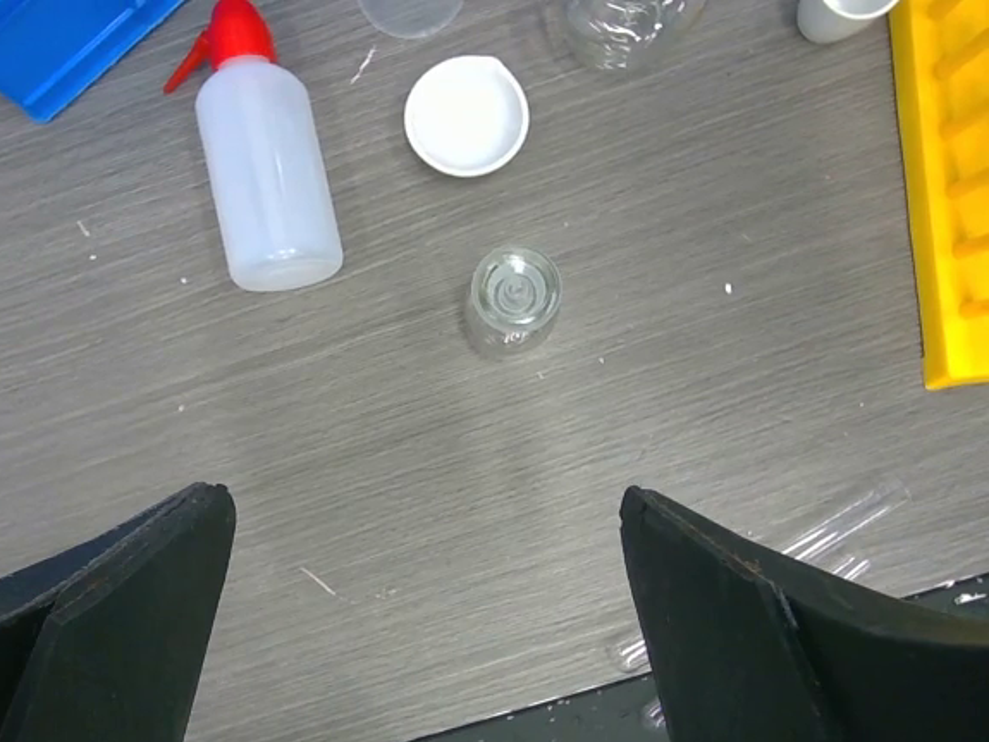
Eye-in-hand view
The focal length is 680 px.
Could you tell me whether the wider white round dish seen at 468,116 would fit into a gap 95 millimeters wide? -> yes
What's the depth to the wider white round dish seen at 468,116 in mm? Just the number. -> 365
